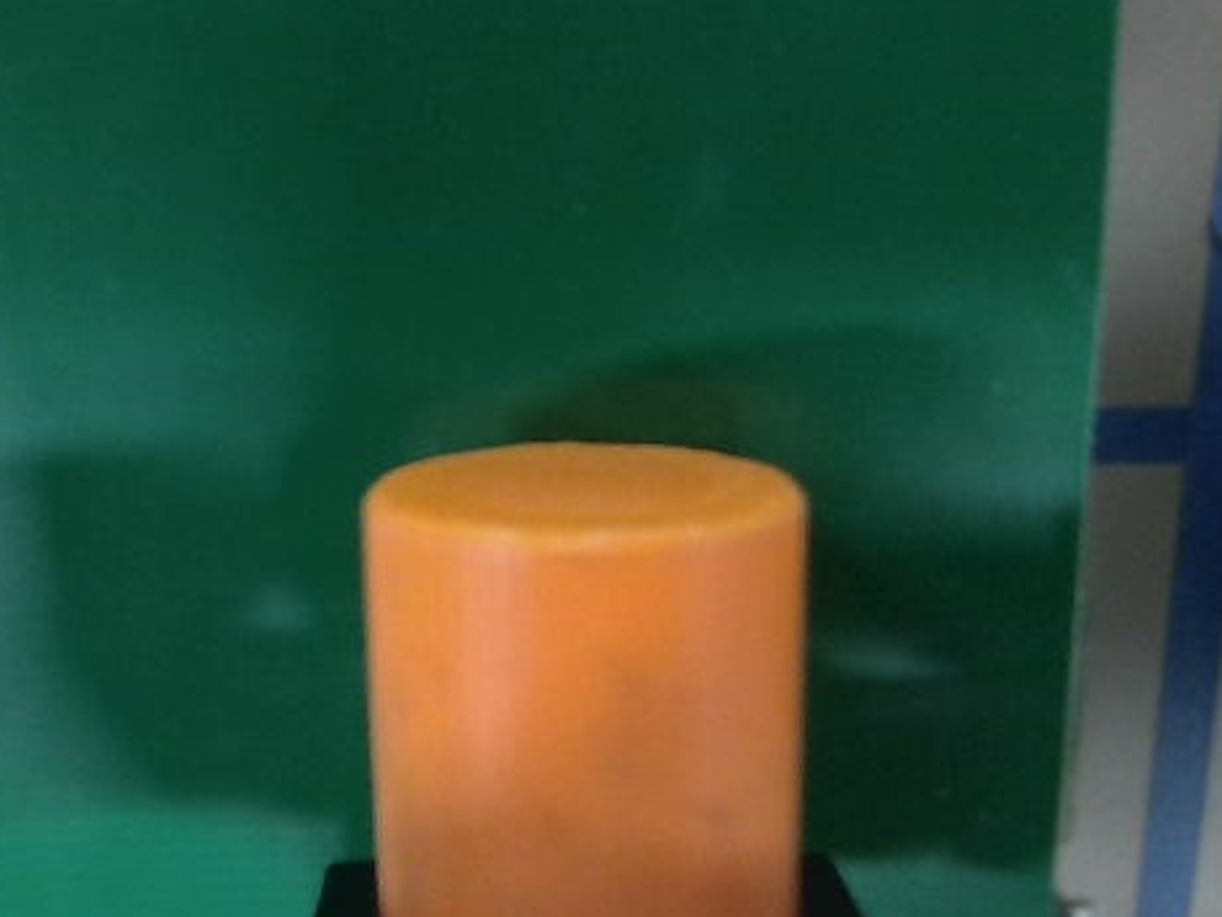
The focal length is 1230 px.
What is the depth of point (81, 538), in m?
0.155
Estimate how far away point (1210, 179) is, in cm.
20.0
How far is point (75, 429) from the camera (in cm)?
15.2
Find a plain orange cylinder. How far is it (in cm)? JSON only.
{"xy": [588, 607], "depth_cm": 11.8}
